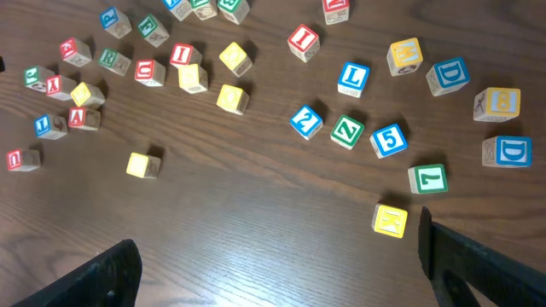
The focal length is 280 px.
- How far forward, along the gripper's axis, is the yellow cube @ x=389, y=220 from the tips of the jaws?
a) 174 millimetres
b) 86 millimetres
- a) 174 millimetres
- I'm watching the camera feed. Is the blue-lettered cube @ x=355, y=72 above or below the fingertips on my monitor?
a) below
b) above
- b) above
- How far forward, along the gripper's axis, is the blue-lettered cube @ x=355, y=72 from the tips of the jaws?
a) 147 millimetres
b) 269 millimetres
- b) 269 millimetres
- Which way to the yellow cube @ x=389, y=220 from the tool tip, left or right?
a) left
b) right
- b) right
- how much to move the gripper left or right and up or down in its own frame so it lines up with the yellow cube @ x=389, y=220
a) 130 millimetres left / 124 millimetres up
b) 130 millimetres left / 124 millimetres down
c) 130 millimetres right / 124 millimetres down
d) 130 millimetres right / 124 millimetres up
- c) 130 millimetres right / 124 millimetres down
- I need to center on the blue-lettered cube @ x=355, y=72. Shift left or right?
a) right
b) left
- a) right
